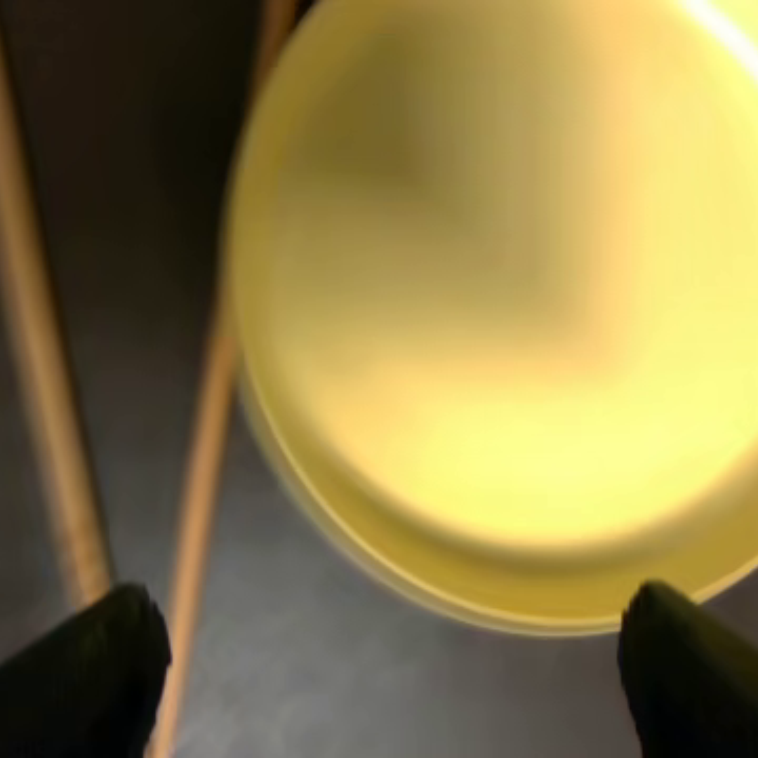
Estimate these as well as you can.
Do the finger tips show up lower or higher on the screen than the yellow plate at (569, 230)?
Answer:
Lower.
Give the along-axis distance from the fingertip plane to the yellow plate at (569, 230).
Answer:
120 mm.
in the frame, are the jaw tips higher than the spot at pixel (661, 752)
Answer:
Yes.
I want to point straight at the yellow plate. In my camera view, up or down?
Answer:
Up.
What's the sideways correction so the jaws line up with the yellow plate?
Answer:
Right: 52 mm.
